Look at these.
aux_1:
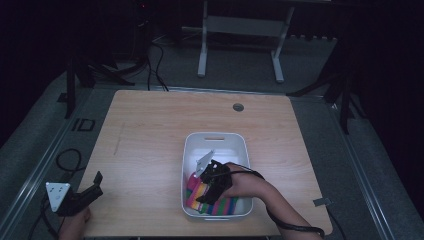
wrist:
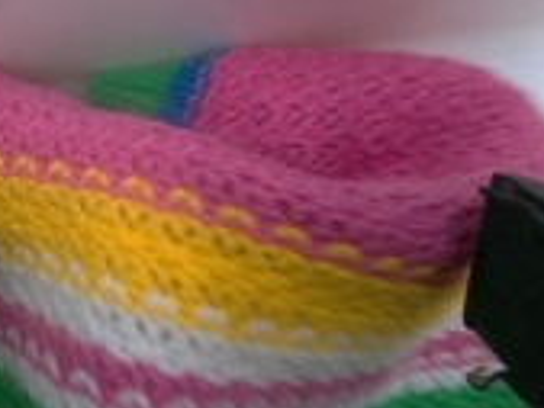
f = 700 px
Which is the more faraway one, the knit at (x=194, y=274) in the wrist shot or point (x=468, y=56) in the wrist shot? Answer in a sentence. Between the knit at (x=194, y=274) in the wrist shot and point (x=468, y=56) in the wrist shot, the greater distance from the camera belongs to point (x=468, y=56) in the wrist shot.
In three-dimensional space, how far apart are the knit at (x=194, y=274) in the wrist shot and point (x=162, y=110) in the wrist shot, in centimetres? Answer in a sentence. The distance from the knit at (x=194, y=274) in the wrist shot to point (x=162, y=110) in the wrist shot is 5.6 centimetres.
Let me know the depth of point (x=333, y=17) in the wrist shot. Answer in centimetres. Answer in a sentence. The image puts point (x=333, y=17) in the wrist shot at a depth of 14.5 centimetres.
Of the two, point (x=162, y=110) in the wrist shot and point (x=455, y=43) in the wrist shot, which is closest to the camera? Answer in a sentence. Of point (x=162, y=110) in the wrist shot and point (x=455, y=43) in the wrist shot, the lower depth value goes to point (x=162, y=110) in the wrist shot.
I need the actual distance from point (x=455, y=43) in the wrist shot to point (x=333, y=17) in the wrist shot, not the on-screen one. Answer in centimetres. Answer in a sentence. The 3D distance between point (x=455, y=43) in the wrist shot and point (x=333, y=17) in the wrist shot comes to 4.0 centimetres.
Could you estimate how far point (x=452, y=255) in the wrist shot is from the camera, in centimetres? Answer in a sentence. The camera depth at point (x=452, y=255) in the wrist shot is 10.2 centimetres.
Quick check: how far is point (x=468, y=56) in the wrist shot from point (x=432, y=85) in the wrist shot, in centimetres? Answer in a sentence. Point (x=468, y=56) in the wrist shot and point (x=432, y=85) in the wrist shot are 4.3 centimetres apart.
